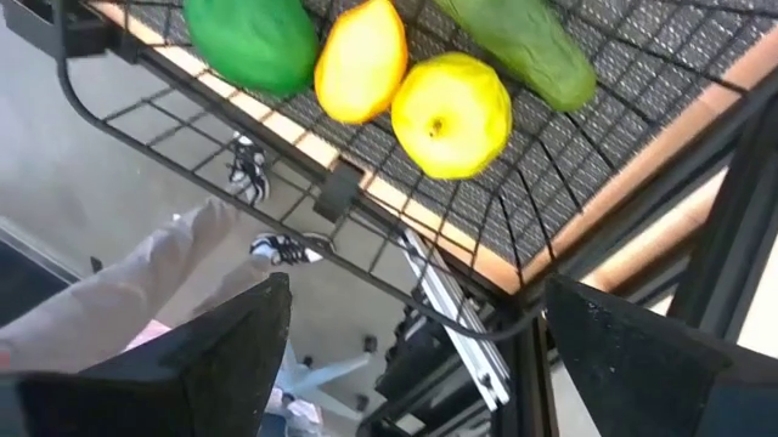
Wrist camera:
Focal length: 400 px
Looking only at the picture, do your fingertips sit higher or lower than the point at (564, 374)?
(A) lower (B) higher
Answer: (B) higher
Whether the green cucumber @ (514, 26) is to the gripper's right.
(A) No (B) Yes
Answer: (B) Yes
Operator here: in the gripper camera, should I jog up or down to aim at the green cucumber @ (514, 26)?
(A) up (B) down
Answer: (A) up
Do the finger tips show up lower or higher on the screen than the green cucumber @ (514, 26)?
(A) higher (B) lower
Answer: (B) lower
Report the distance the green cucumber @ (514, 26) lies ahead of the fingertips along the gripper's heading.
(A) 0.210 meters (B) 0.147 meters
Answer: (B) 0.147 meters
